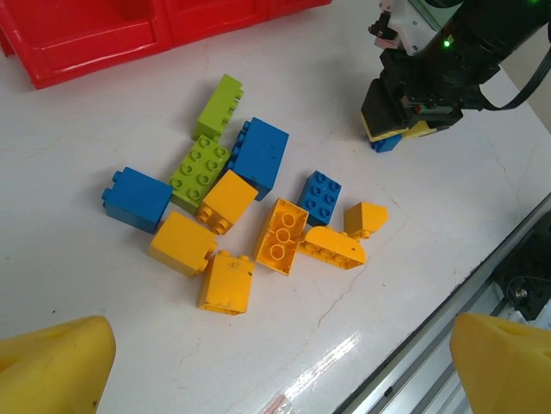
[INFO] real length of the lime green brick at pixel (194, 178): 65 mm.
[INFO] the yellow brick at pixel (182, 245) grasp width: 40 mm.
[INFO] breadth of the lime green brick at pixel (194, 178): 31 mm.
